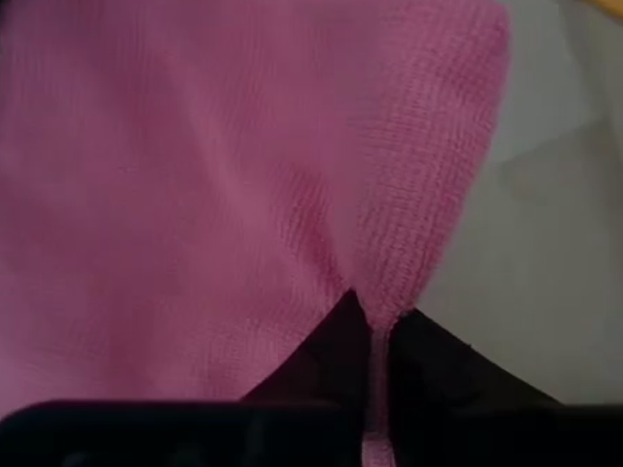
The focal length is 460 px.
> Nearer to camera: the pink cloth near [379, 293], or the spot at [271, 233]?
The pink cloth near [379, 293] is in front.
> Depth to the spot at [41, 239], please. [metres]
Estimated at 0.138m.
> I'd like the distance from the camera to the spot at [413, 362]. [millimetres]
It's 74mm away.
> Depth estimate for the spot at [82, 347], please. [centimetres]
The depth is 14.1cm.
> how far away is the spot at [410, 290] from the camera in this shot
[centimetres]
About 9.9cm from the camera.
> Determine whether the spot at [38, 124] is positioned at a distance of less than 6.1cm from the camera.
no
